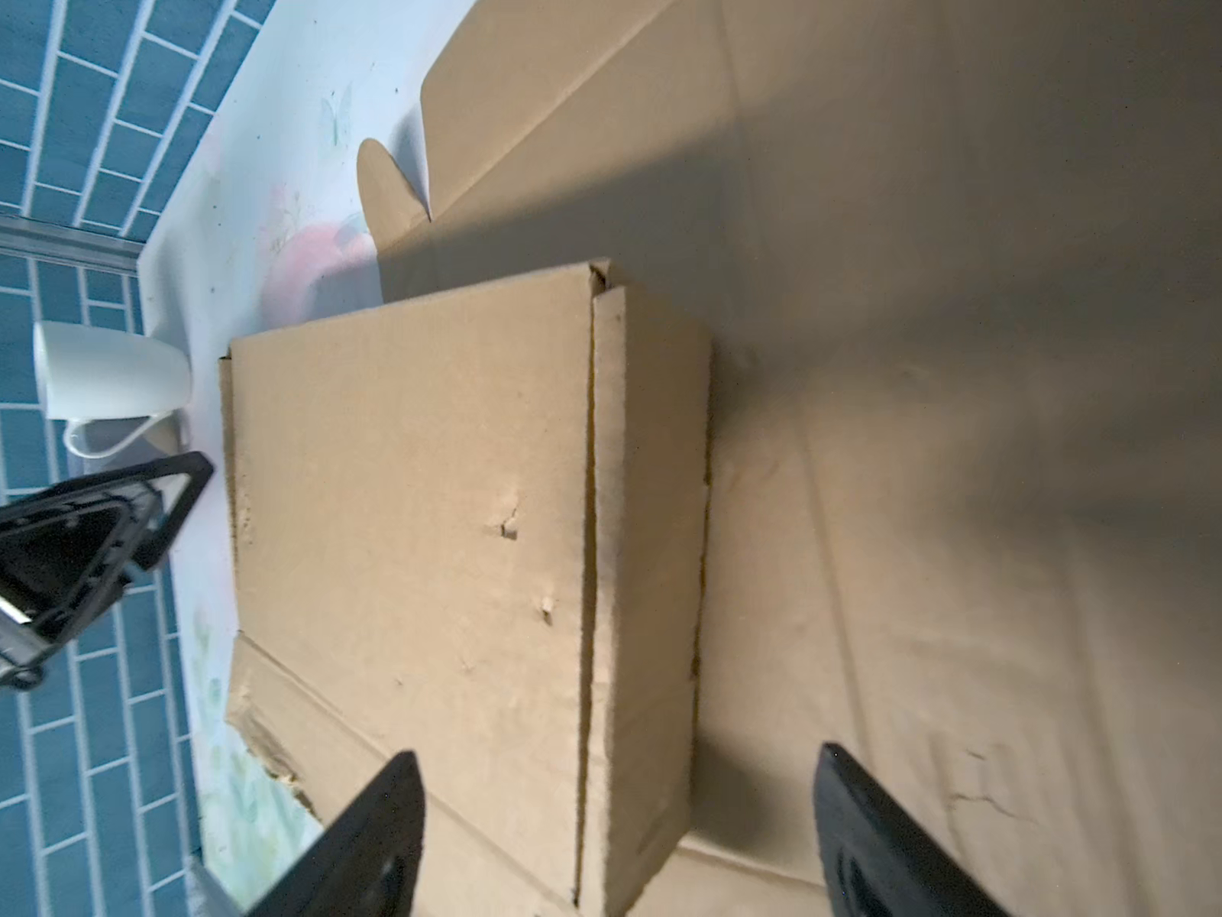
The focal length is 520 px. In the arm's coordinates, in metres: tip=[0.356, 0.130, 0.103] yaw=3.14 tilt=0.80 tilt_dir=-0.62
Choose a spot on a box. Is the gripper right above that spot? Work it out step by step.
Box: at (421, 517)
Where the gripper would land: (783, 645)
Error right in the picture ≈ -0.105 m
Error up in the picture ≈ 0.035 m
Picture right, in the arm's axes = (cos(yaw), sin(yaw)) = (cos(3.14), sin(3.14)) = (-1.000, 0.002)
Picture up, in the arm's axes = (-sin(yaw), cos(yaw)) = (-0.002, -1.000)
Move = error right * picture right + error up * picture up = -0.105 * (-1.000, 0.002) + 0.035 * (-0.002, -1.000) = (0.105, -0.035) m
New position = tip + move = (0.356, 0.130) + (0.105, -0.035) = (0.461, 0.095) m
Length of the move = sqrt(0.105^2 + (-0.035)^2) = 0.111 m
Lined up (within 0.02 m)? 0.111 >= 0.02, so no
